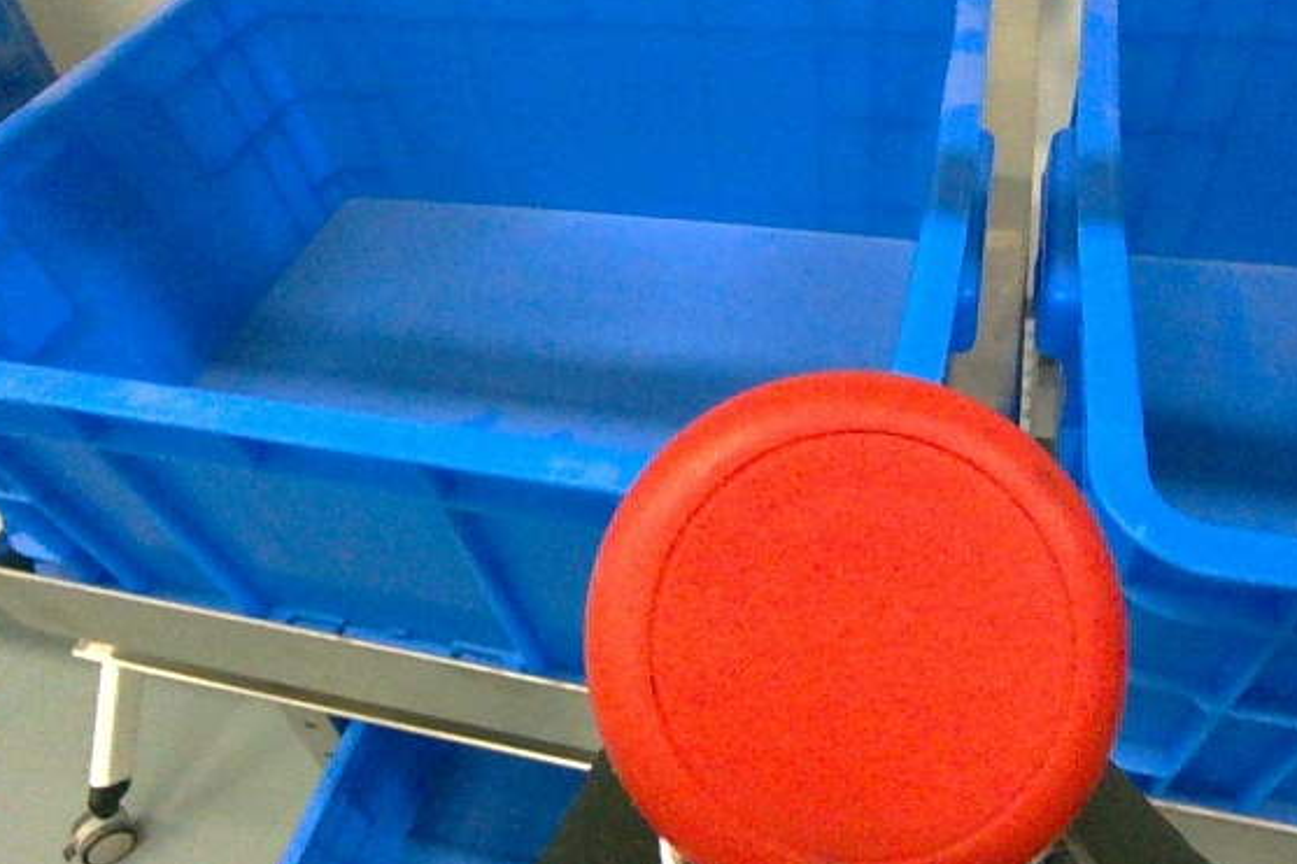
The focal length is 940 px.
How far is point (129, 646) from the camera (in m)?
0.45
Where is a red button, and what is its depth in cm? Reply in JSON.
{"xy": [855, 646], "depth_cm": 6.0}
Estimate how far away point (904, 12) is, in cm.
44.0
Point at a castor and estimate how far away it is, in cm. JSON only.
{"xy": [101, 841], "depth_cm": 106.4}
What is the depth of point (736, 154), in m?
0.52
